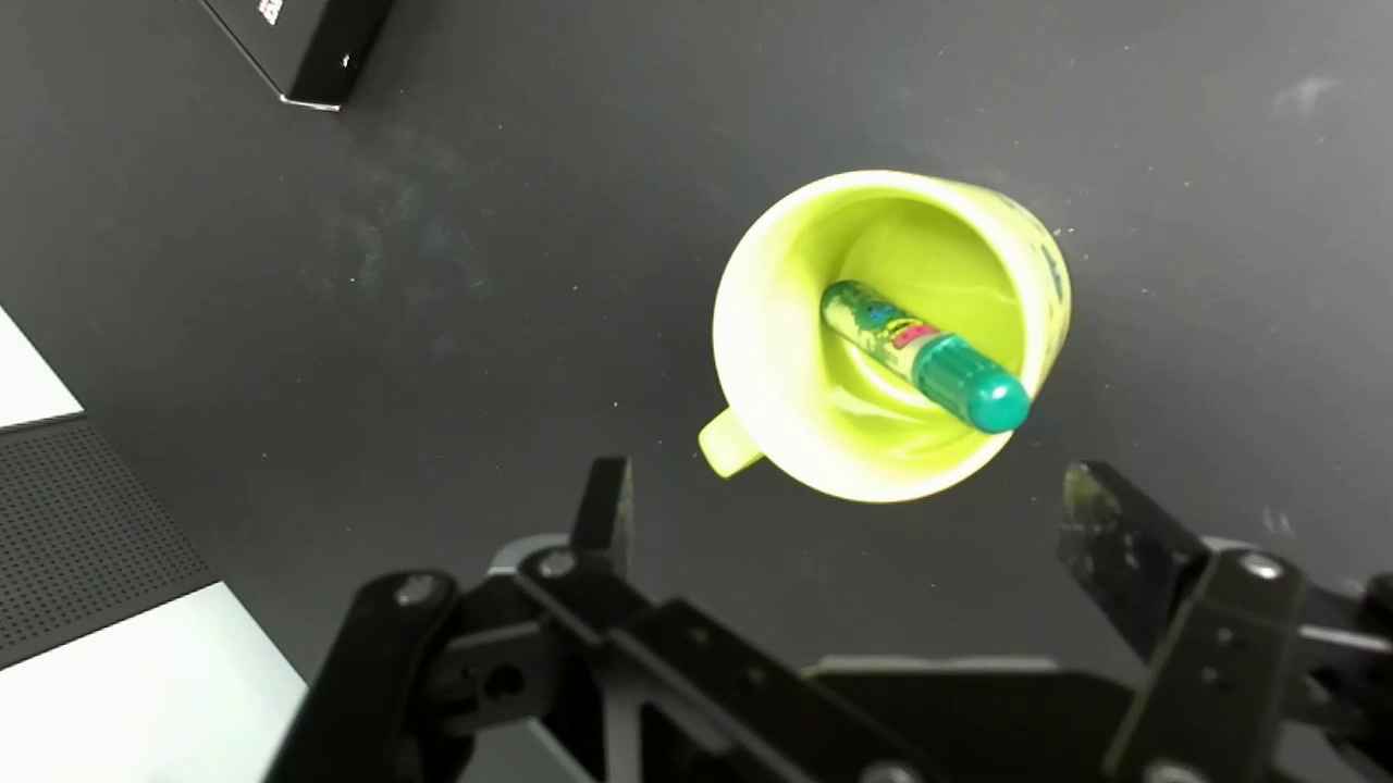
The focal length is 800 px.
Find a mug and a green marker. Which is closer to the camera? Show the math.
Mug: at (931, 237), depth ~ 28.6 cm
Green marker: at (926, 355), depth ~ 20.5 cm
Depths: 20.5 < 28.6
Closer: green marker
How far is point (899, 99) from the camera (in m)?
0.284
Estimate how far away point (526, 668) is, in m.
0.114
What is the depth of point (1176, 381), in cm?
26.2
